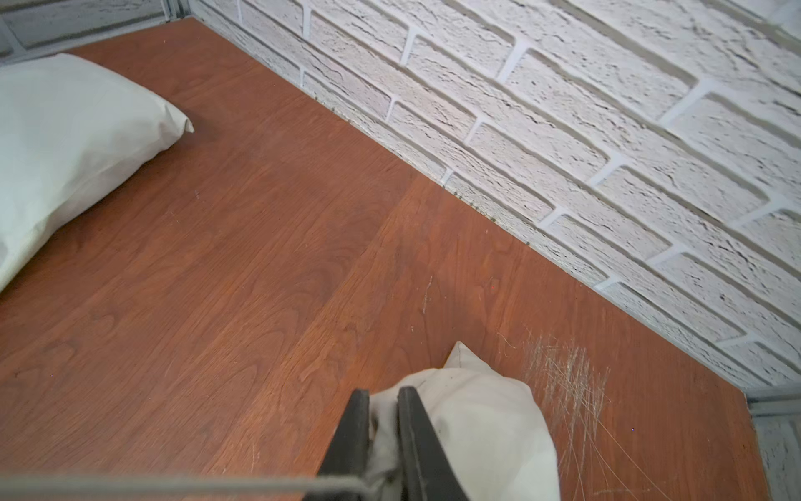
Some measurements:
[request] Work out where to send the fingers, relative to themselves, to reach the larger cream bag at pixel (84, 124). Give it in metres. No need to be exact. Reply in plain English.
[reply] 0.31 m left, 0.06 m up and 0.24 m forward in the gripper frame.
